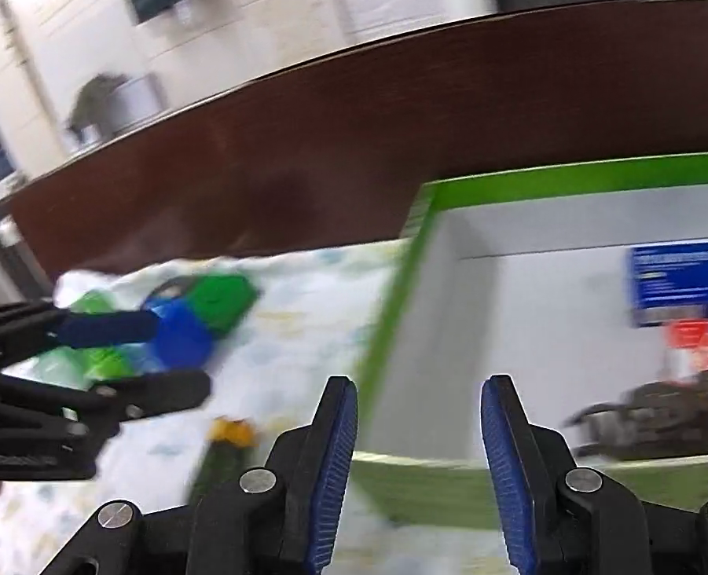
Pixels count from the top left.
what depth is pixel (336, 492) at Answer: 0.089 m
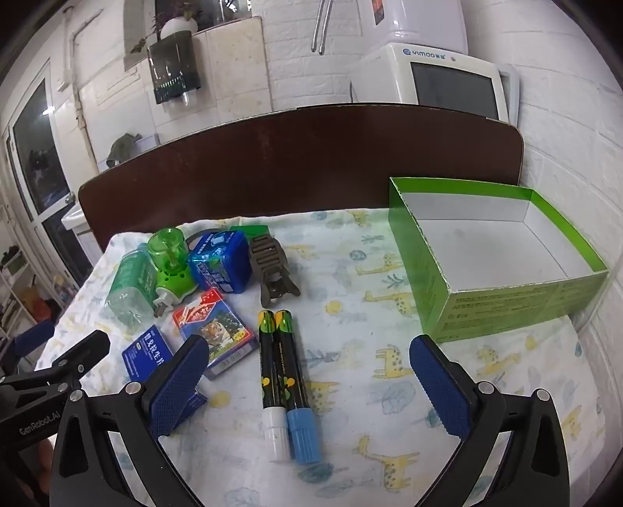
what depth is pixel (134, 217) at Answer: 0.350 m
